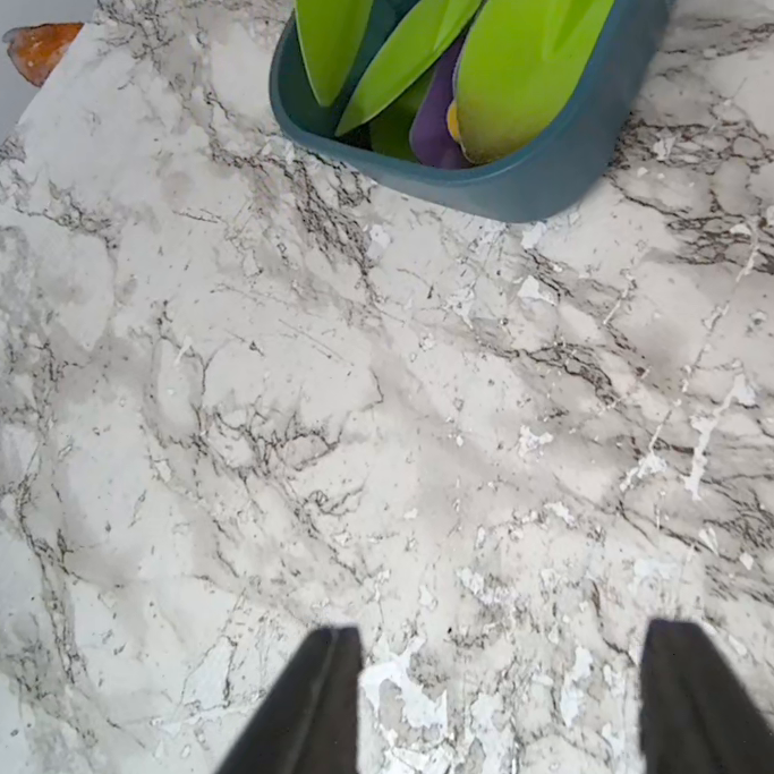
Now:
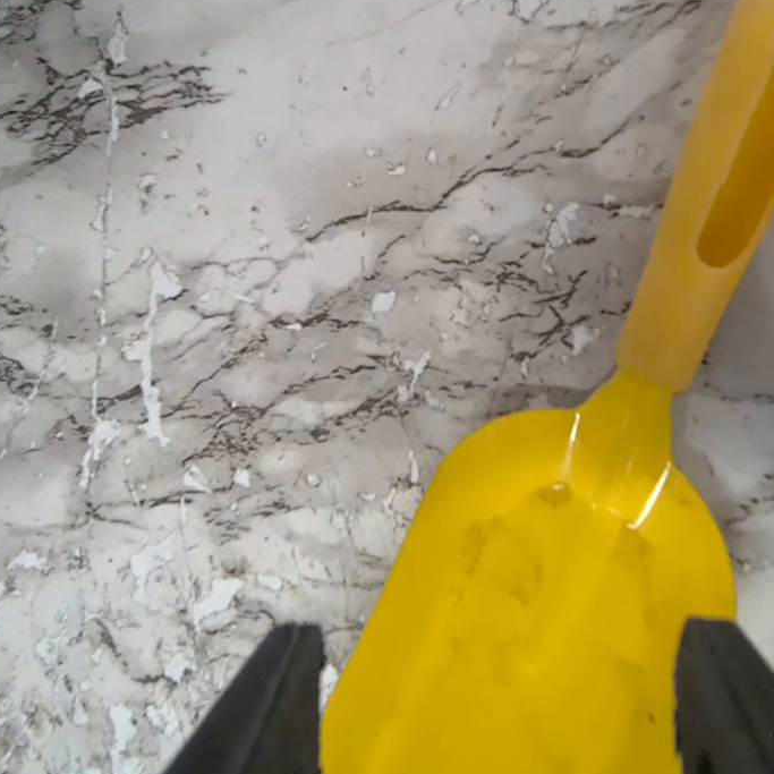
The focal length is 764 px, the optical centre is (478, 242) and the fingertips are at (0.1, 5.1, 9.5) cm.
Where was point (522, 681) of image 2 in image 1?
out of view
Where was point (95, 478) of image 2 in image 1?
[633, 489]
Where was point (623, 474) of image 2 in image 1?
out of view
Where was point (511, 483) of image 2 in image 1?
out of view
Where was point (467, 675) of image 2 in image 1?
out of view
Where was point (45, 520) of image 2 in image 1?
[584, 493]
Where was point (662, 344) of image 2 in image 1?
out of view
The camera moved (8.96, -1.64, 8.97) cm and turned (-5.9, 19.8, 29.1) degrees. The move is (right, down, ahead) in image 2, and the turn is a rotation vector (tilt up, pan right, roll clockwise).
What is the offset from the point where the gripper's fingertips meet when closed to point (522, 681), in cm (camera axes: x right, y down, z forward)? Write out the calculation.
In image 1: out of view, so can't triangulate
Depth by eye ≈ 14.7 cm
Right of the camera ≈ 0.8 cm
Down from the camera ≈ 7.9 cm
Offset = (right, down, depth) - fingertips = (0.8, 7.9, 14.7) - (0.1, 5.1, 9.5) = (0.7, 2.8, 5.2) cm
Is that point where the fingertips would close? no
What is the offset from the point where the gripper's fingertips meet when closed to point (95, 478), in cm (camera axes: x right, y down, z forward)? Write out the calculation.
In image 1: (633, 489)
Lens distortion: small
Corrected for the turn = (633, 489) rotated by (5.9, -19.8, -29.1) degrees = (453, 365)
Parallax in x = 453 - 95 = 358 px
Pixels from centre = 453 - 478 = -25 px
Depth = (focal length × move right - pixels from centre × move ahead) / parallax = (764 × 8.96 - (-25) × 8.97) / 358 = (6845.44 - (-224.25)) / 358 = 7069.69 / 358 = 19.7 cm
Right of the camera ≈ -9.9 cm
Down from the camera ≈ 5.7 cm
Offset = (right, down, depth) - fingertips = (-9.9, 5.7, 19.7) - (0.1, 5.1, 9.5) = (-10.0, 0.6, 10.2) cm
Is that point where the fingertips would close? no
